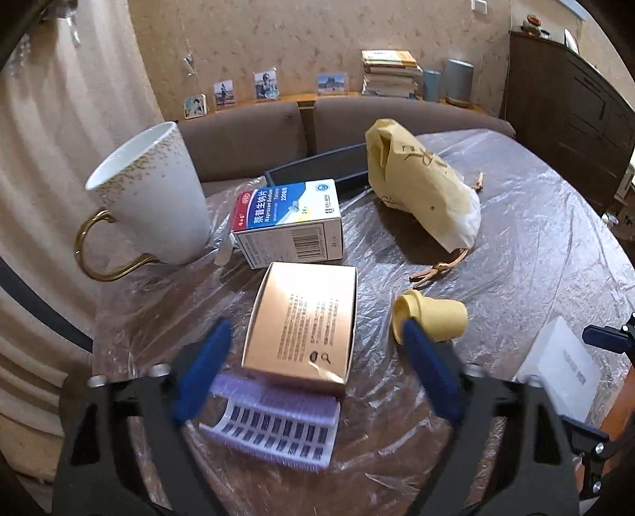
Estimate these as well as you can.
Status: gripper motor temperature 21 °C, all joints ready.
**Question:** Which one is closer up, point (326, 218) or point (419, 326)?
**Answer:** point (419, 326)

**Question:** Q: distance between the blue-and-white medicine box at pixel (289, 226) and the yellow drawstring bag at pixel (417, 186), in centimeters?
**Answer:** 9.3

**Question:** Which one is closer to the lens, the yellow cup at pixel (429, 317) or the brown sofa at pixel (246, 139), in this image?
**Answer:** yellow cup

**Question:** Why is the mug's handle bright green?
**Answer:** It isn't; the handle is gold.

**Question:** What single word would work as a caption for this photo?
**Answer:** Tabletop

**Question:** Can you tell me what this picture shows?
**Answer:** A robot gripper's blue-tipped fingers reach over a plastic-covered table holding small boxes, a mug and a pale yellow pouch, with a brown sofa behind.

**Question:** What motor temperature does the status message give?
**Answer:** 21 °C

